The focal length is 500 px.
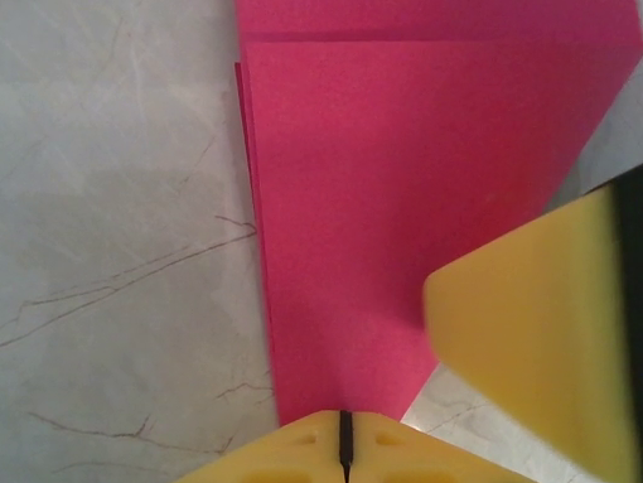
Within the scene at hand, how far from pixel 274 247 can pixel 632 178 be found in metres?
0.06

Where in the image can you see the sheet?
(414,177)

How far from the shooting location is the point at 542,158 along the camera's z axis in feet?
0.35

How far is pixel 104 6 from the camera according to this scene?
0.262 ft

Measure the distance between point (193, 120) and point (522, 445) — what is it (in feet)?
0.33

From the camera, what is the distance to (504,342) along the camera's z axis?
0.06m

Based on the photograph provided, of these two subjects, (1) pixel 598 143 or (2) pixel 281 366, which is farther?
(1) pixel 598 143

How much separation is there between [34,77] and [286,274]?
50 millimetres

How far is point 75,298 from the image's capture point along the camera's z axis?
0.08 meters

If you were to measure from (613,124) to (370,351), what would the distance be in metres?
0.08

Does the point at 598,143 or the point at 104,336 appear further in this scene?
the point at 598,143

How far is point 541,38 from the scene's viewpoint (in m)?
0.11

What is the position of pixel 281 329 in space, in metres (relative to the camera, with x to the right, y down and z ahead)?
(-0.007, 0.016, 0.089)

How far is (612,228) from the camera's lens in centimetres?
4.7

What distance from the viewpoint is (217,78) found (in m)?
0.09

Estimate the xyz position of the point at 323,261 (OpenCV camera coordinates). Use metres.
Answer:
(0.000, 0.004, 0.090)

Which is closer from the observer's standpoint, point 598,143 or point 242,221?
point 242,221

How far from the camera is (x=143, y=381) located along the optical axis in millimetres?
83
